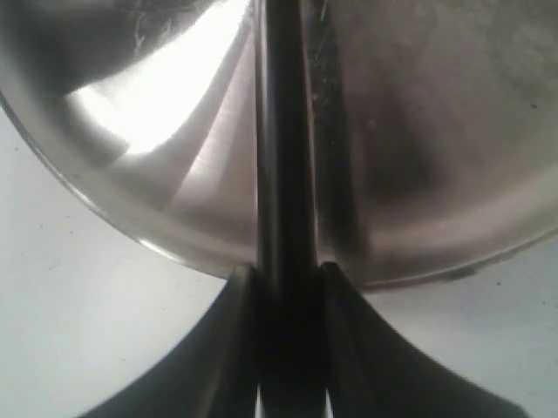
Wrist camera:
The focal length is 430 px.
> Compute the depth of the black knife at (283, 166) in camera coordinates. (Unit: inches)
~4.3 inches.
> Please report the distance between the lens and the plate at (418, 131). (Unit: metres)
~0.135 metres.
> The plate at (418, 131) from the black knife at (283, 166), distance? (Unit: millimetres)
~52 millimetres.
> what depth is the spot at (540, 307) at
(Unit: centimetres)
~13.5 centimetres.
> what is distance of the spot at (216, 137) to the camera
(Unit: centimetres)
~15.1 centimetres.
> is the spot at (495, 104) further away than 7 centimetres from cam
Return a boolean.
True
